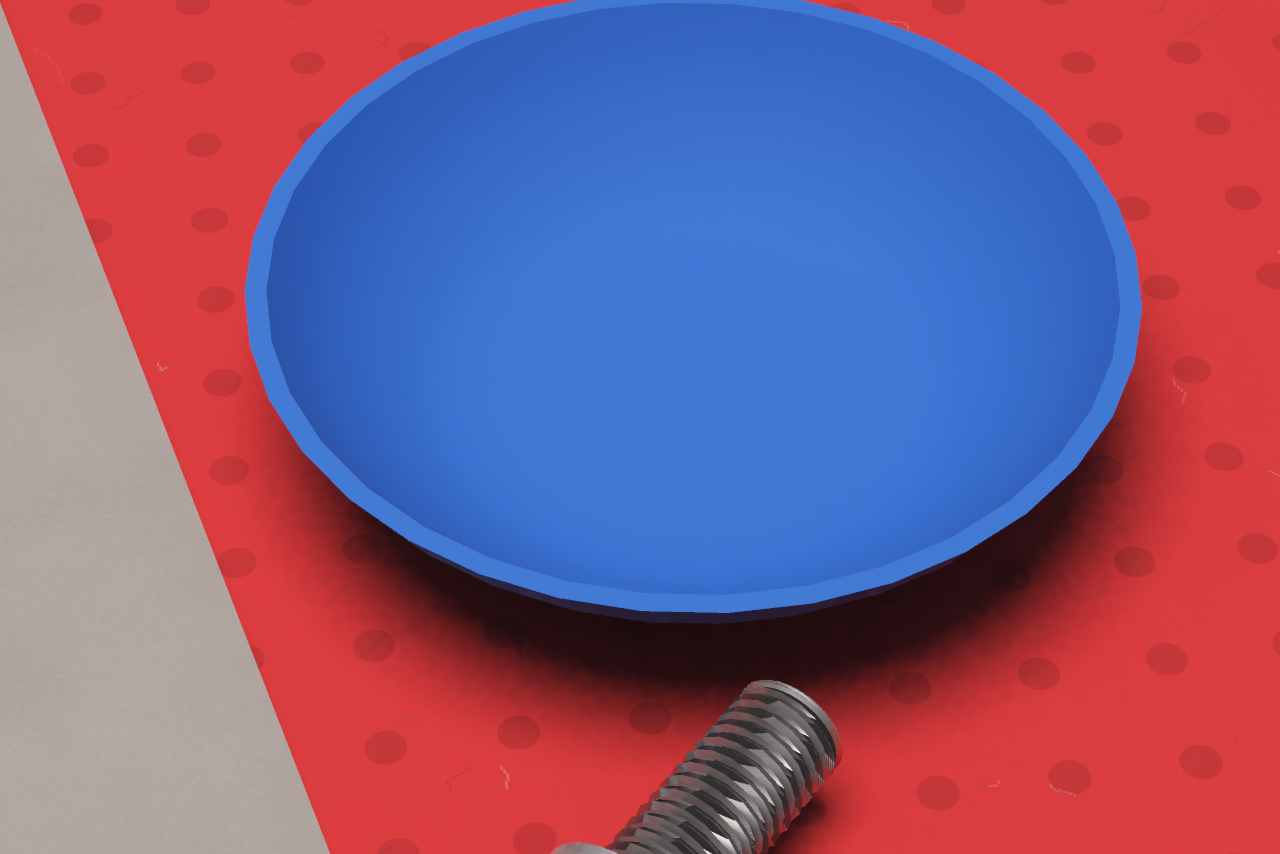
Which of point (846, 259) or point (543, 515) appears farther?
point (846, 259)

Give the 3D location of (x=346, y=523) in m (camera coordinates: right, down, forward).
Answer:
(-0.041, 0.014, 0.454)

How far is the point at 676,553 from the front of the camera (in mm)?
445

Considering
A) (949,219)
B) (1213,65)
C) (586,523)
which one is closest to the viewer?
(586,523)

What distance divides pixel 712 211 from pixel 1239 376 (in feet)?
0.272

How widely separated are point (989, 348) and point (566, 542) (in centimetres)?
6.9

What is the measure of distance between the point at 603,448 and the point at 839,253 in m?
0.053

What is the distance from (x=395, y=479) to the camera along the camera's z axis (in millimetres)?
441

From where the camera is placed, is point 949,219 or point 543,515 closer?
point 543,515

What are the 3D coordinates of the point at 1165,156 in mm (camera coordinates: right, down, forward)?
(83, -43, 508)

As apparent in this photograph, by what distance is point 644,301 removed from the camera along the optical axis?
0.479 metres

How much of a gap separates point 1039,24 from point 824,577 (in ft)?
0.446

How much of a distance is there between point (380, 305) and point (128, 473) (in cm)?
4.4

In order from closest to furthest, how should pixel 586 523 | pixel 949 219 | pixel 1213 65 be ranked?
pixel 586 523 → pixel 949 219 → pixel 1213 65

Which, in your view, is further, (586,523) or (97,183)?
(97,183)

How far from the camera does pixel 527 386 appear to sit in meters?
0.467

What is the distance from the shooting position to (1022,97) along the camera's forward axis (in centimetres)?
47.4

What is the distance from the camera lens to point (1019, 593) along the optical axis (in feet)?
1.460

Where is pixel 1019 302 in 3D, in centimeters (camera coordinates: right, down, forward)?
(5.5, -1.8, 46.5)

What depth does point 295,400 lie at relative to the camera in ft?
1.416

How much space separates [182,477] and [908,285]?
111 mm

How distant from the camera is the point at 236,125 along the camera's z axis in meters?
0.513

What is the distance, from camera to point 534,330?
475 millimetres
